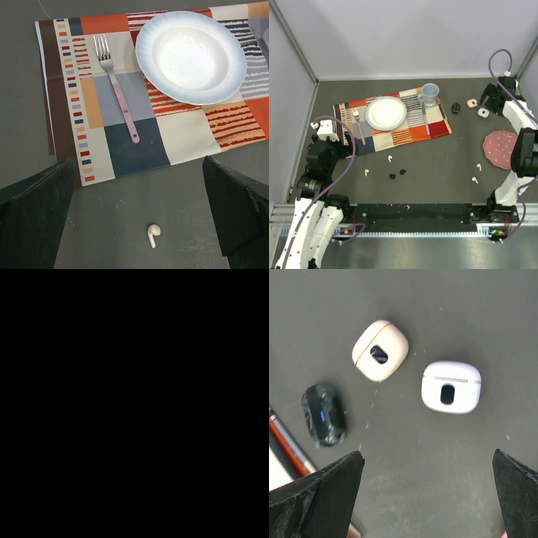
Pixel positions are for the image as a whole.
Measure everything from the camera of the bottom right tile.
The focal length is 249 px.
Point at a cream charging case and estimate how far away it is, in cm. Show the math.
Pixel: (379, 349)
Endpoints: (360, 370), (399, 331)
Span in the image = sqrt((399 - 360)^2 + (370 - 331)^2) = 55 px
Physical span: about 5.3 cm
Distance from the camera = focal length * physical span / span in the image = 249 * 5.3 / 55 = 24.0 cm
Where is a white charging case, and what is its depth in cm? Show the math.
Pixel: (451, 386)
Endpoints: (422, 385), (480, 389)
Span in the image = sqrt((480 - 422)^2 + (389 - 385)^2) = 58 px
Physical span: about 5.2 cm
Distance from the camera = focal length * physical span / span in the image = 249 * 5.2 / 58 = 22.3 cm
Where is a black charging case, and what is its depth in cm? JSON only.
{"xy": [324, 414], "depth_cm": 25.2}
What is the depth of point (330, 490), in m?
0.101
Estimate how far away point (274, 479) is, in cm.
30.3
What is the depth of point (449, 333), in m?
0.233
